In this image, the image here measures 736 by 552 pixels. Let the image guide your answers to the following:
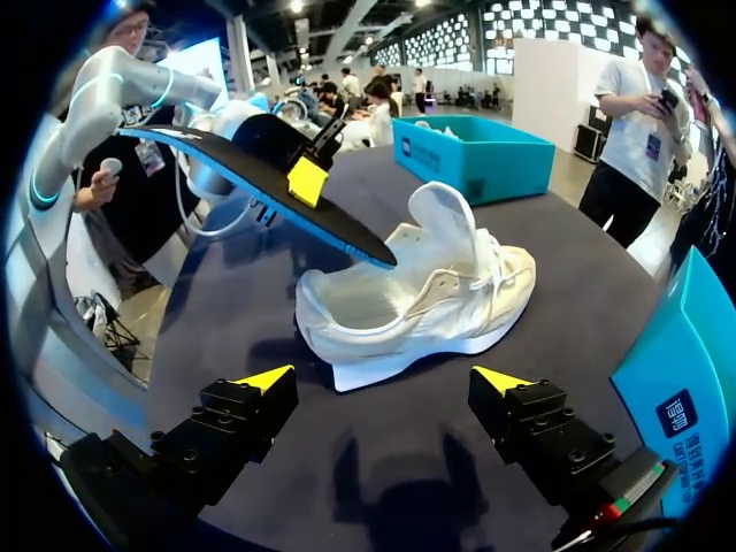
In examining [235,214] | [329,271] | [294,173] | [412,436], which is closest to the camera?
[294,173]

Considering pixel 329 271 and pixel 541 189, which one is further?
pixel 541 189

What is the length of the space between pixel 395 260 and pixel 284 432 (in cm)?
20.8

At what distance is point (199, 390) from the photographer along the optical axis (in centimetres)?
23.2

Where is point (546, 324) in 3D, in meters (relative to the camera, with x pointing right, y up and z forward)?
(0.211, -0.055, 0.259)

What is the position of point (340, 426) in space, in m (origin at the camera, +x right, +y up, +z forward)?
(-0.043, -0.143, 0.208)

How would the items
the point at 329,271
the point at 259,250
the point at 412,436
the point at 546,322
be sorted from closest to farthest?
the point at 412,436 < the point at 546,322 < the point at 329,271 < the point at 259,250

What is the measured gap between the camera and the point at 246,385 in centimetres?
7.4

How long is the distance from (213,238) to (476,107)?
22.962 feet

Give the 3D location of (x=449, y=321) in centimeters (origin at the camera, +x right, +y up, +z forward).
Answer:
(5.9, -3.5, 21.2)

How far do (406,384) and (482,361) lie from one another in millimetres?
88

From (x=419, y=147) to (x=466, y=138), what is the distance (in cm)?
30.4

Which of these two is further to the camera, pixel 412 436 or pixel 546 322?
pixel 546 322

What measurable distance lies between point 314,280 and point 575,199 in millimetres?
3072

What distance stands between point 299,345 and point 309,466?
146 millimetres

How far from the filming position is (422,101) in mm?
4426

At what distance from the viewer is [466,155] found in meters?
0.377

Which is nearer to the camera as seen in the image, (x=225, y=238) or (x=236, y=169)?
(x=236, y=169)

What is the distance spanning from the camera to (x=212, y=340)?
0.944ft

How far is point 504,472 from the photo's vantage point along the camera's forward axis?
6.08 inches

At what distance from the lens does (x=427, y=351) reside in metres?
0.238

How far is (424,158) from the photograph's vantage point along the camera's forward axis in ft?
1.672

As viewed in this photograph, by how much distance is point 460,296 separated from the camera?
0.199 m
